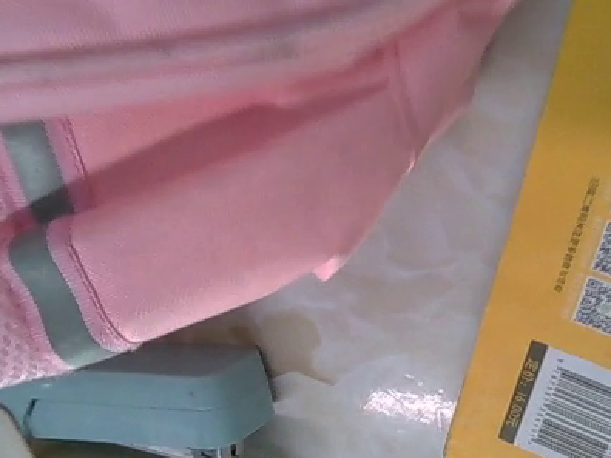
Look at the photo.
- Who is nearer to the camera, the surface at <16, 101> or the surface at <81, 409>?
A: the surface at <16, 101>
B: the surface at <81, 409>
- A: the surface at <16, 101>
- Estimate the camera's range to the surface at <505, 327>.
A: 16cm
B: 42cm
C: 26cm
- A: 16cm
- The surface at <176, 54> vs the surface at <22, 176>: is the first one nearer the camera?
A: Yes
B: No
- A: Yes
